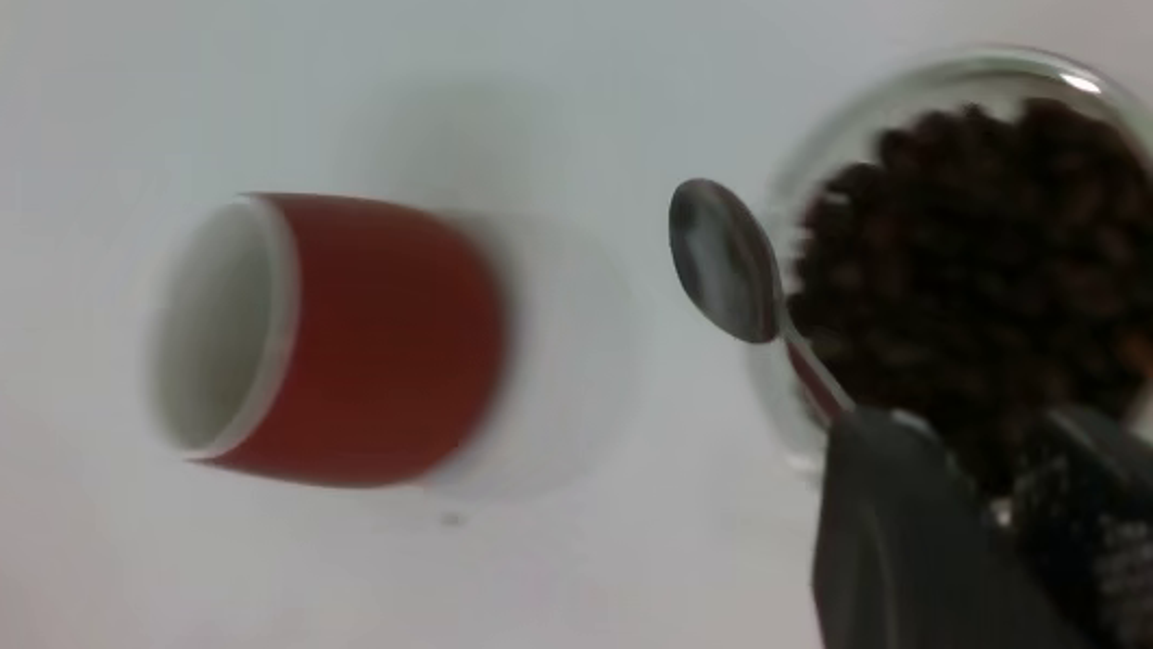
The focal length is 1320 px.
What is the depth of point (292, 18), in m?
0.552
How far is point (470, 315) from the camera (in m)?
0.409
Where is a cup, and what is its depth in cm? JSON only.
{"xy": [331, 339], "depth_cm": 36.8}
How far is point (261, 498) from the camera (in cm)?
49.8
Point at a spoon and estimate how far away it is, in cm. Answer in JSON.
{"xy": [721, 248], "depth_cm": 21.1}
